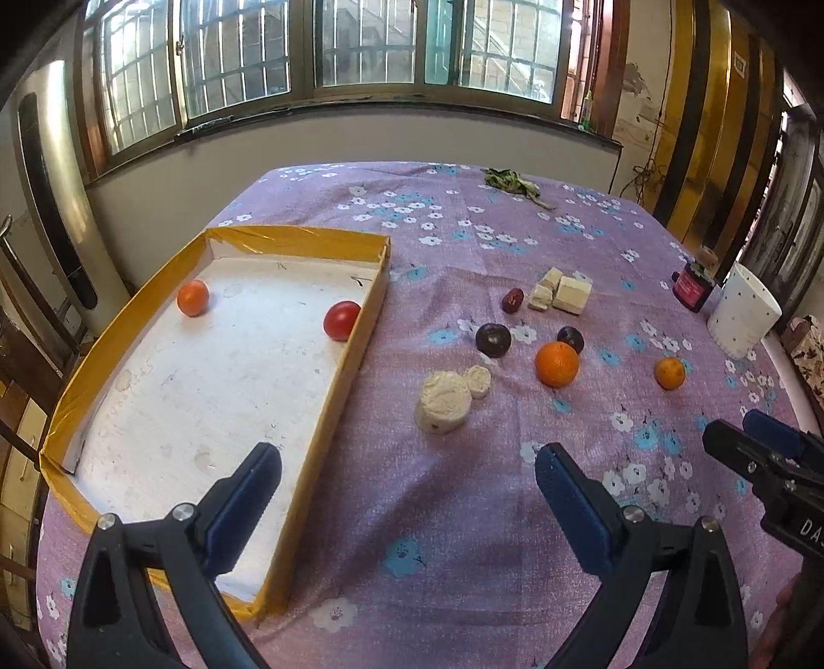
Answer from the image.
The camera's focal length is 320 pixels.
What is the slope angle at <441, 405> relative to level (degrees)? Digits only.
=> 6
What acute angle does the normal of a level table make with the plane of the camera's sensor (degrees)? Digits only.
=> 46
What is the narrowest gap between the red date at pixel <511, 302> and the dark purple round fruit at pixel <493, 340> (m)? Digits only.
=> 0.038
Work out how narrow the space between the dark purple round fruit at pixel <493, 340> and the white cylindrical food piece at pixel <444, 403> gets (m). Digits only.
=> 0.047
